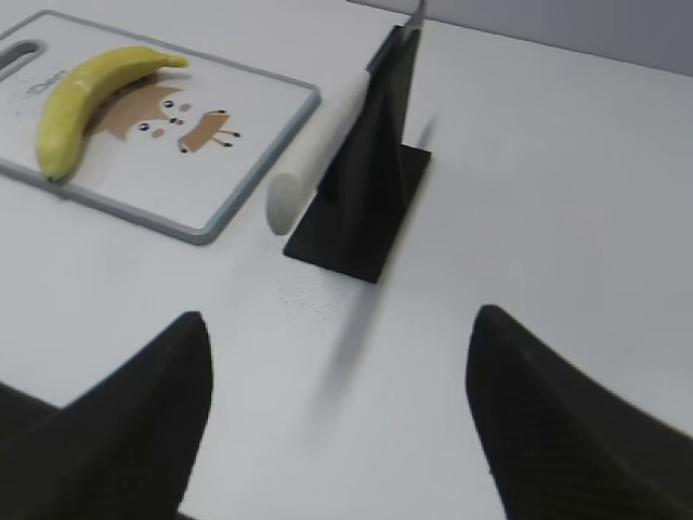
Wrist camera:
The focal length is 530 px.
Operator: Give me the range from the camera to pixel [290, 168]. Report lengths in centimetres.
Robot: Approx. 26.9 cm
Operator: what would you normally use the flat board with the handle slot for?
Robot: It's normally used as a surface for cutting food.
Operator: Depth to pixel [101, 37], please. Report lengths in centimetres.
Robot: Approx. 59.6 cm
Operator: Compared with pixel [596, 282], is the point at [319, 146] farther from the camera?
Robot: No
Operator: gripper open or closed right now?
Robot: It's open, with a wide gap between the two fingers.
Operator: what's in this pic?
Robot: A wrist-camera view of a white table with a banana on a grey-edged cutting board with a cartoon animal print, next to a black stand holding a long pale object, with two dark gripper fingers in the foreground.
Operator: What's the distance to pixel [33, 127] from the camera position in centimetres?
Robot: Approx. 50.2 cm
